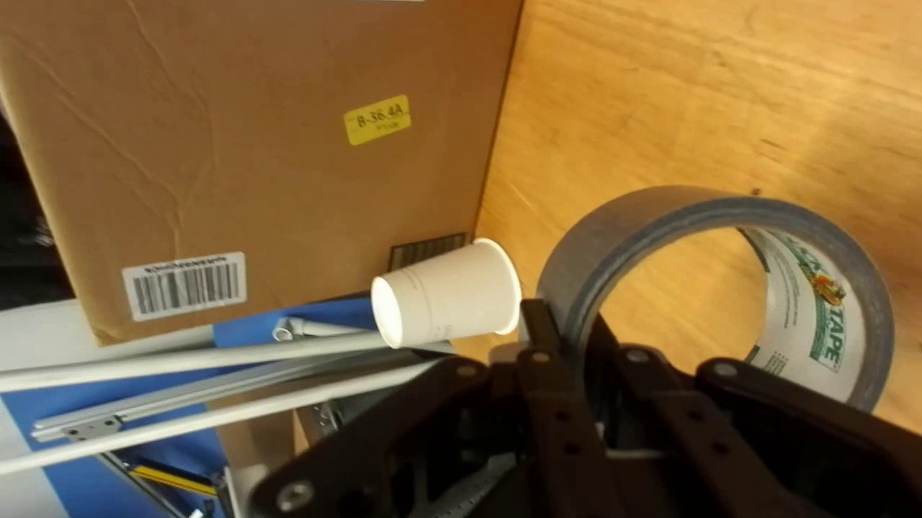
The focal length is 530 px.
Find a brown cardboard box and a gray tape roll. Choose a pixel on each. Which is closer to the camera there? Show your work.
Brown cardboard box: pixel (254, 135), depth ≈ 33.3 cm
Gray tape roll: pixel (827, 304), depth ≈ 17.0 cm
Compare the depths: 17.0 < 33.3
Closer: gray tape roll
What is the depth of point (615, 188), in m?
0.341
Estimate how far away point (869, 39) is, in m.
0.210
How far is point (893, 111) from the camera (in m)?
0.209
